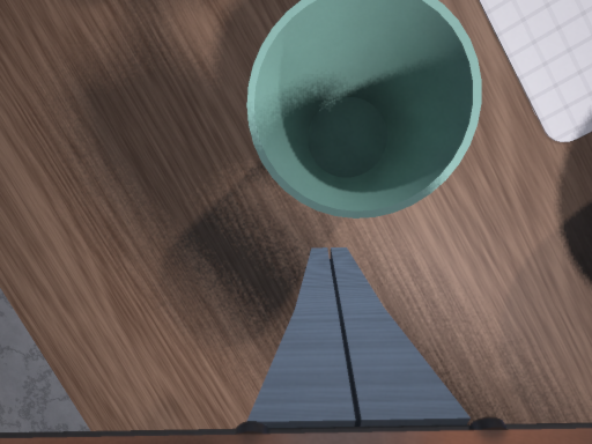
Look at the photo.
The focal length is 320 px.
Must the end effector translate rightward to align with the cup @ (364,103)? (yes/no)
yes
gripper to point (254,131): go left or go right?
left
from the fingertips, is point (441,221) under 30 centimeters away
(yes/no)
yes
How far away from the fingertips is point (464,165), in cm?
roughly 17.3 centimeters
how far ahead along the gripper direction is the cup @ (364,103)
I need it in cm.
roughly 15.4 centimeters
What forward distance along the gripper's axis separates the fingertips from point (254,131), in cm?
roughly 4.9 centimeters
